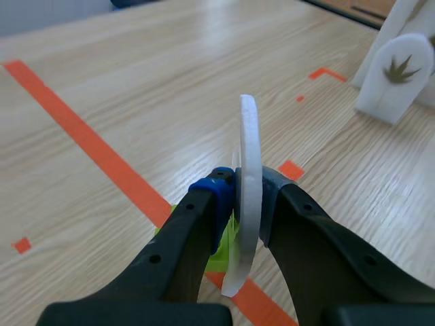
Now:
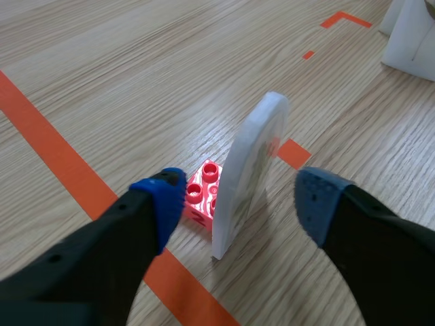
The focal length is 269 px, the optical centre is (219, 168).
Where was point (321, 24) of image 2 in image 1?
[308, 76]
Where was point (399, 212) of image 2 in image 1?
[368, 216]
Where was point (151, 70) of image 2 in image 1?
[178, 102]
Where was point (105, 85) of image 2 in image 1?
[142, 111]
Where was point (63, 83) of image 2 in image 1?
[108, 107]
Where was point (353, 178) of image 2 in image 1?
[335, 191]
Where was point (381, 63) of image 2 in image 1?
[354, 108]
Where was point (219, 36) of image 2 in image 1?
[231, 79]
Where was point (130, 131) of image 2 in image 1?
[166, 147]
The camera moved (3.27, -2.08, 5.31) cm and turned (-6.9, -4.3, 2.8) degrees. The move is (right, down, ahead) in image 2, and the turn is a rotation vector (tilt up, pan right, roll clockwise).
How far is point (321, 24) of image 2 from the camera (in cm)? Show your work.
Same point in image 1: (308, 76)
Lens distortion: small
With the camera's turn undone = (308, 76) rotated by (6.9, 4.3, -2.8) degrees = (331, 30)
Parallax in x = 331 − 321 = 10 px
Pixels from centre = 331 − 219 = 112 px
Depth = (focal length × move right − pixels from centre × move ahead) / parallax = (269 × 3.27 − 112 × 5.31) / 10 = (879.63 − 594.72) / 10 = 284.91 / 10 = 28.5 cm
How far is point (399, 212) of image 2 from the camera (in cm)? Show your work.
Same point in image 1: (368, 216)
Lens distortion: small
With the camera's turn undone = (368, 216) rotated by (6.9, 4.3, -2.8) degrees = (395, 177)
Parallax in y = 177 − 212 = -35 px
Pixels from centre = 177 − 168 = 9 px
Depth = (focal length × move down − pixels from centre × move ahead) / parallax = (269 × (-2.08) − 9 × 5.31) / (-35) = (-559.52 − 47.79) / (-35) = -607.31 / (-35) = 17.4 cm
